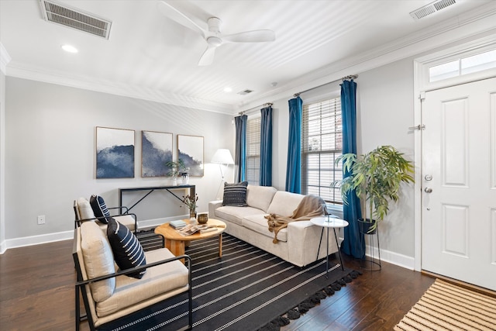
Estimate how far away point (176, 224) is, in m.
3.064
